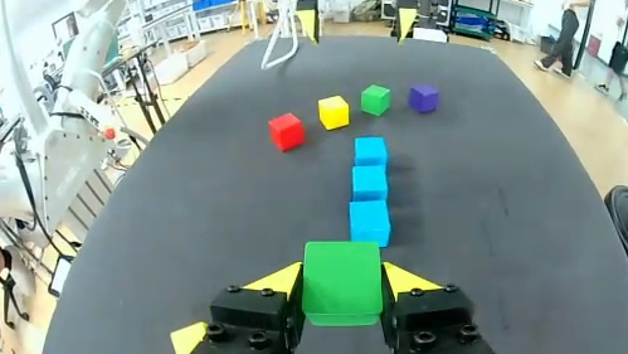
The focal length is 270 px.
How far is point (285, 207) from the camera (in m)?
0.25
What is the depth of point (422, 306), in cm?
6.6
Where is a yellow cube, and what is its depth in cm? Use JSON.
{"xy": [334, 108], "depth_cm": 32.7}
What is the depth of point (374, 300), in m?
0.09
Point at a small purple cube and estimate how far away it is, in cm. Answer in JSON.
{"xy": [423, 100], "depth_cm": 35.8}
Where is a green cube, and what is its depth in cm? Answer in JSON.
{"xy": [341, 295], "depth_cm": 8.9}
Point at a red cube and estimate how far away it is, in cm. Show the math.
Pixel: (286, 127)
Edge pixels: (280, 116), (294, 147)
Apparent span = sqrt((294 - 280)**2 + (147 - 116)**2) = 34 px
True span ~ 4.1 cm
Depth = focal length * true span / apparent span = 270 * 4.1 / 34 = 32.6 cm
